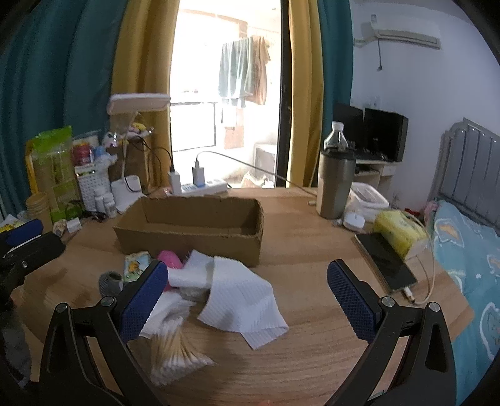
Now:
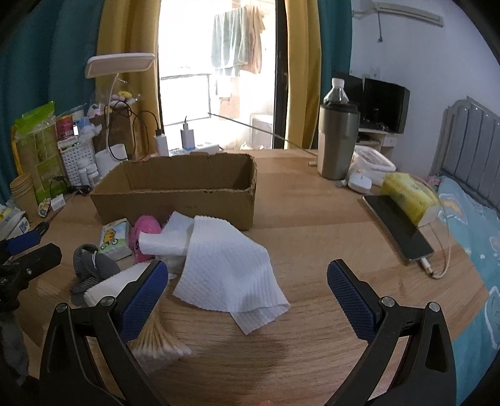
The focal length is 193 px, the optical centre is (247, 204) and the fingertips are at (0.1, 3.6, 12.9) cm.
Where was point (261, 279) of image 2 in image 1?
[266, 307]
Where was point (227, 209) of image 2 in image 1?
[239, 250]
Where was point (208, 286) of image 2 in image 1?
[225, 312]
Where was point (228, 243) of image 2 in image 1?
[241, 280]
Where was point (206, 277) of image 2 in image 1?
[224, 305]
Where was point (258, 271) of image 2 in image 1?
[264, 301]
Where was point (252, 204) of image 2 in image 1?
[259, 246]
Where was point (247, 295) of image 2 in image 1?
[255, 319]
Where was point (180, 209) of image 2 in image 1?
[198, 248]
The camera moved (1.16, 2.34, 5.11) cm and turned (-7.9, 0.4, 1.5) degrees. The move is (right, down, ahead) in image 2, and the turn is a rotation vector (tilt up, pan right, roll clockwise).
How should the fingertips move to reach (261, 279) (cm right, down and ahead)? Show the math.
Same point in image 1: (266, 307)
Lens distortion: too large to triangulate
Depth: about 18.9 cm
Right of the camera: about 1.5 cm
Down from the camera: about 7.8 cm
Offset = (right, down, depth) - fingertips = (1.5, 7.8, 18.9) - (0.1, 3.6, 12.9) = (1.4, 4.2, 6.0) cm
Between the fingers? no
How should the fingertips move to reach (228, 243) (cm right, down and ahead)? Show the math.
Same point in image 1: (241, 280)
Lens distortion: small
Without the rotation = (241, 280) rotated by (7.9, -0.4, -1.5) degrees = (242, 251)
Disparity in x = 242 - 228 = 14 px
Pixels from centre = 242 - 247 = -5 px
Depth = (focal length * move right - pixels from centre * move ahead) / disparity = (193 * 1.16 - (-5) * 5.11) / 14 = (223.88 - (-25.55)) / 14 = 249.43 / 14 = 17.8 cm
Right of the camera = (x - centre x) * depth / focal length = (228 - 247) * 17.8 / 193 = -1.8 cm
Down from the camera = (y - centre y) * depth / focal length = (243 - 204) * 17.8 / 193 = 3.6 cm
Offset = (right, down, depth) - fingertips = (-1.8, 3.6, 17.8) - (0.1, 3.6, 12.9) = (-1.9, 0.0, 4.9) cm
Between the fingers? no
